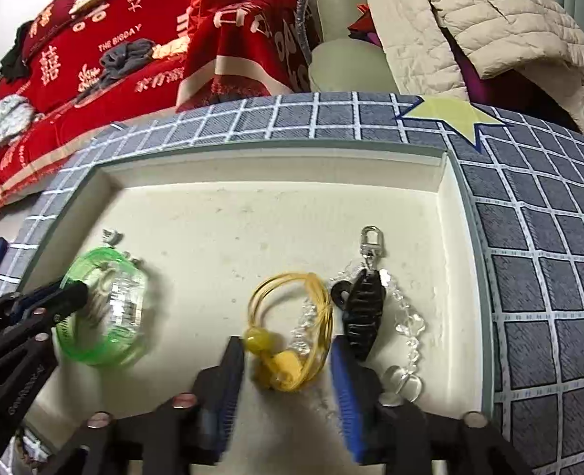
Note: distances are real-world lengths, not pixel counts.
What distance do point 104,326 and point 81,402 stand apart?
0.173 feet

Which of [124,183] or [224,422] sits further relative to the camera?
[124,183]

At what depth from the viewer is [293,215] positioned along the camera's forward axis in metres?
0.183

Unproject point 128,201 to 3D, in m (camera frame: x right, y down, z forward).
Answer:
(-0.142, -0.035, 0.228)

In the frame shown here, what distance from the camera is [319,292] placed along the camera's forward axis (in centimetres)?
13.9

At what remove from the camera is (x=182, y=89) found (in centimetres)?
71.5

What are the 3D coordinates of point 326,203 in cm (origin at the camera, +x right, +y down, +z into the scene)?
(2.2, -2.2, 18.6)

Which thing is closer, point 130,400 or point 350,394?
point 350,394

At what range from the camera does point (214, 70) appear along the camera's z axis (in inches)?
27.73

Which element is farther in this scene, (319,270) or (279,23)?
(279,23)

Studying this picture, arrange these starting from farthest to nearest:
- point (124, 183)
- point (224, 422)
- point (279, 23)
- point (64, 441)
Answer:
1. point (279, 23)
2. point (124, 183)
3. point (64, 441)
4. point (224, 422)

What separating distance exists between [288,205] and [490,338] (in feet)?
0.457

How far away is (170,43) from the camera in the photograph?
1021mm

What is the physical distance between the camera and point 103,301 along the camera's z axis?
0.162 metres

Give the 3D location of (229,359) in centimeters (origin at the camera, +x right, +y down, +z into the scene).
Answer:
(-2.1, 4.1, 9.2)

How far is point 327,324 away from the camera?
0.426 feet

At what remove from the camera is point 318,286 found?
14.2 cm

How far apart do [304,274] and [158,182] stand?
0.519 ft

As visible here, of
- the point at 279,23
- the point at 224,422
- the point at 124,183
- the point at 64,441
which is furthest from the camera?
the point at 279,23

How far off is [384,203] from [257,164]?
8.8cm

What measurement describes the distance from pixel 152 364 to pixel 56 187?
0.315 m

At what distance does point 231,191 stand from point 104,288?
0.114m

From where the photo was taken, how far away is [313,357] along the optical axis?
0.389 ft
